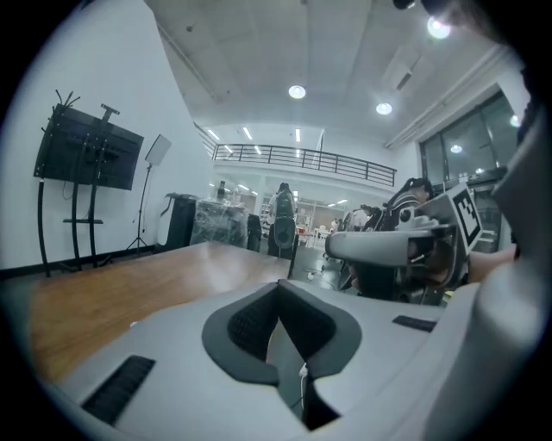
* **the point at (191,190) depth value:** 2.5 meters
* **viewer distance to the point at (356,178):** 4.3 meters
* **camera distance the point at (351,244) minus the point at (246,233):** -1.7 meters
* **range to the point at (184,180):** 2.2 meters
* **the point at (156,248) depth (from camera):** 1.6 meters
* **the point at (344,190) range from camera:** 4.6 meters
